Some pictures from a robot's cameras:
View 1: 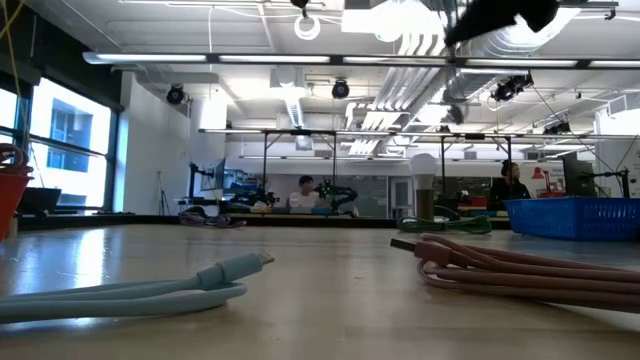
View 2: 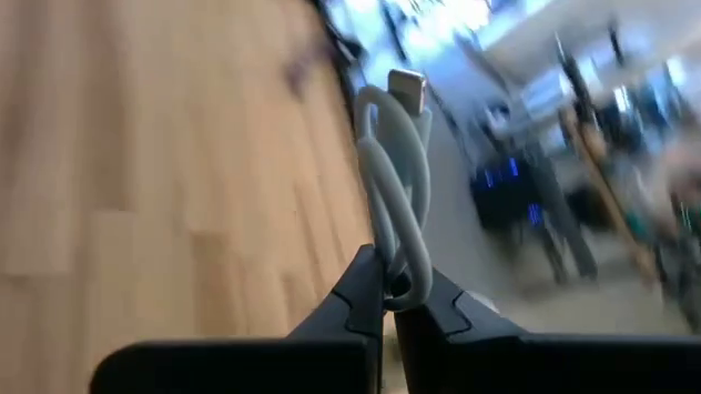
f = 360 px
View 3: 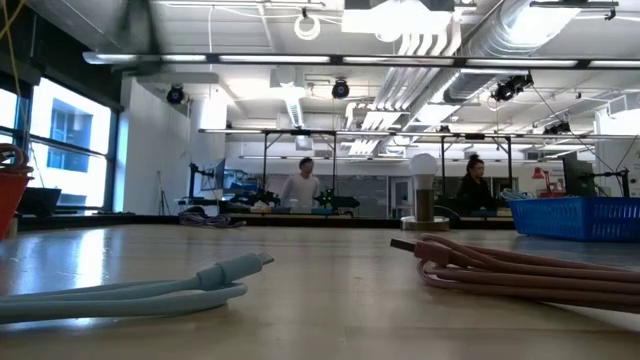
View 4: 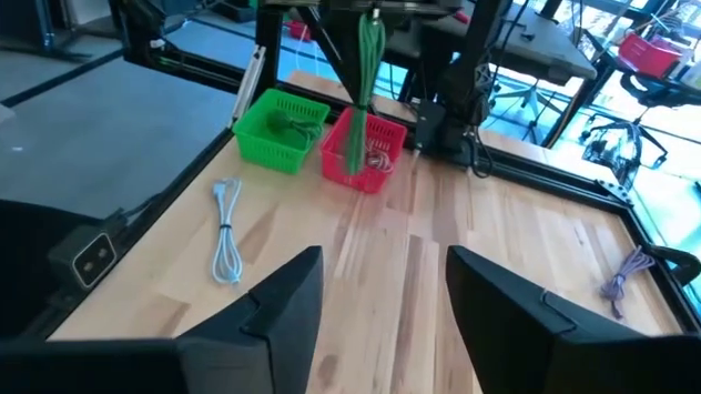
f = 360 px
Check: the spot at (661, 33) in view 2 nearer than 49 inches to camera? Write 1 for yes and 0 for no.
0

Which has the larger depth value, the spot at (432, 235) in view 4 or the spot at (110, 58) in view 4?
the spot at (110, 58) in view 4

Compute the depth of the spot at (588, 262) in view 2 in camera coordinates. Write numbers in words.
one hundred eight inches

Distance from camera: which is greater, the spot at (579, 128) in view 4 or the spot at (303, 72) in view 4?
the spot at (579, 128) in view 4

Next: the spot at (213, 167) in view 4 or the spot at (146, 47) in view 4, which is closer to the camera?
the spot at (213, 167) in view 4

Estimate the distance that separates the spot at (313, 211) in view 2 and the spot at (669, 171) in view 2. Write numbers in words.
one hundred forty-four inches

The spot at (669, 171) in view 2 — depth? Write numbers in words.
one hundred fifteen inches

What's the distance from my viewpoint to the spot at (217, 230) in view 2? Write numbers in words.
fourteen inches

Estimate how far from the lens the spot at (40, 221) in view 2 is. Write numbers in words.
eleven inches

